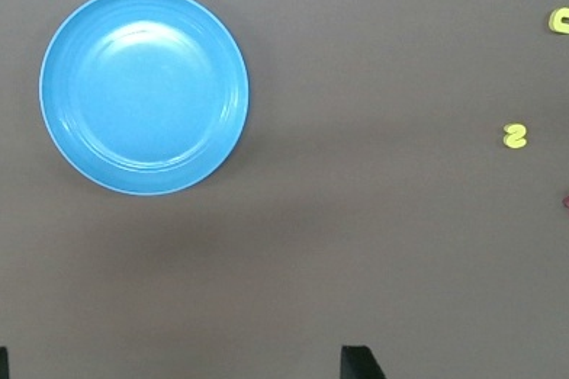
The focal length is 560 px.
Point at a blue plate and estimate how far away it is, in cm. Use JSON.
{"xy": [144, 87], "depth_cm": 54.6}
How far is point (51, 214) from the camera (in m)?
0.58
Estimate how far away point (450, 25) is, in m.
0.55
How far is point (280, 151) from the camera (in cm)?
56.9
